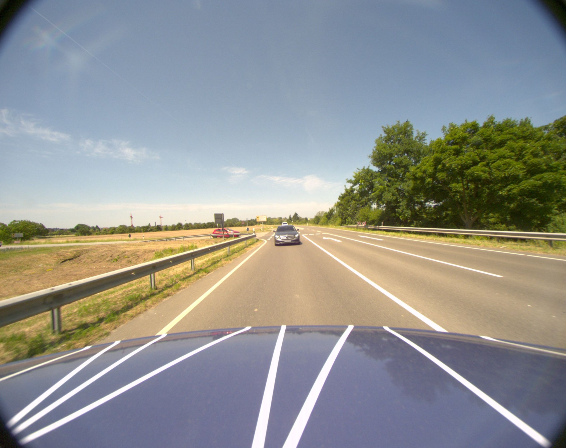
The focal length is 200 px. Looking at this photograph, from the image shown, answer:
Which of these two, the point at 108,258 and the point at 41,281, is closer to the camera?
the point at 41,281

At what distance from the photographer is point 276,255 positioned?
35.4 ft

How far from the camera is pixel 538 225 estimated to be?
12.8 metres

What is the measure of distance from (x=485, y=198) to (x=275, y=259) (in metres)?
14.1

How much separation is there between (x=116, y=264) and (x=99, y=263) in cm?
244

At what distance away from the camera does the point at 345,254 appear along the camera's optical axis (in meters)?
10.1

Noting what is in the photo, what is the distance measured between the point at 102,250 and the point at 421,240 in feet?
114

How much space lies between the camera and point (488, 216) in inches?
501

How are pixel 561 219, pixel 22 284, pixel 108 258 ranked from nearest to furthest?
1. pixel 561 219
2. pixel 22 284
3. pixel 108 258

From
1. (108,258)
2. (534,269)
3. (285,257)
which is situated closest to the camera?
(534,269)

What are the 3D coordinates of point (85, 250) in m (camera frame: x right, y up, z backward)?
(-26.21, -3.22, -26.18)

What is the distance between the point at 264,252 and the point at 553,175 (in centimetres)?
1533

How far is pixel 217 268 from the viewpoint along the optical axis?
25.3ft

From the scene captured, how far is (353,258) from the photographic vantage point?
8.90 metres

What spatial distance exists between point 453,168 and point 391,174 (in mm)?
9378

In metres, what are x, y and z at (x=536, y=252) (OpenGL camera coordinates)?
(10.47, -1.10, -8.23)

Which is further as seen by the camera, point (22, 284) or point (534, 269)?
point (22, 284)

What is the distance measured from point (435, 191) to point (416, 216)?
4.81 m

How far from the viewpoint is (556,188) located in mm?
10138

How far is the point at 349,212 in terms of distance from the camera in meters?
40.3

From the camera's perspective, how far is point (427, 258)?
8.26 meters

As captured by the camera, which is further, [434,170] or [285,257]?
[434,170]

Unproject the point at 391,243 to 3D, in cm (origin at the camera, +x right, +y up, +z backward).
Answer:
(740, -118, -1366)
